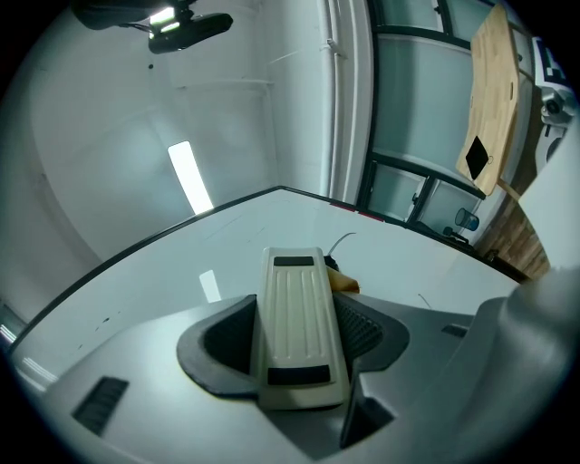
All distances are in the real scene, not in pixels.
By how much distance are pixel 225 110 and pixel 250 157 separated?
0.79 m

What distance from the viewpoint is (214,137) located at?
1.45 m

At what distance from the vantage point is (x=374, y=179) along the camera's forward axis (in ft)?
6.59

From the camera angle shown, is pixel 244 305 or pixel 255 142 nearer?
pixel 244 305

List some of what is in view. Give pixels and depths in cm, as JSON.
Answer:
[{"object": "eraser", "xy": [294, 317], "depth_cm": 8.8}]

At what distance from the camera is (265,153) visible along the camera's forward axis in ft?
6.96

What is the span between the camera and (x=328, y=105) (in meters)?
0.95

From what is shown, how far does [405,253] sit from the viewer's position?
0.16m

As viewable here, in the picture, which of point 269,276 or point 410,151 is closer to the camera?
point 269,276

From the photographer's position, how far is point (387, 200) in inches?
80.85

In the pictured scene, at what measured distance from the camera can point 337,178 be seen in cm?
164.4

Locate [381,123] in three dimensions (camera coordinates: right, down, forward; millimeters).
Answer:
(1282, -1520, 1462)

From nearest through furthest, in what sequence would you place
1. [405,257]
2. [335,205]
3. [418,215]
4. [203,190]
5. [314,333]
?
[314,333], [405,257], [335,205], [203,190], [418,215]

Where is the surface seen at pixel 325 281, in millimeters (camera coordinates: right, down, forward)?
(28, 43, 106)

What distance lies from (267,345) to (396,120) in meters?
2.49

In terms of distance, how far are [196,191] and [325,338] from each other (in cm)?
147.5

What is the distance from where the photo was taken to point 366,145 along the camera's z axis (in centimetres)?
158.4

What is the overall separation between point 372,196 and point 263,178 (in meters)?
1.95
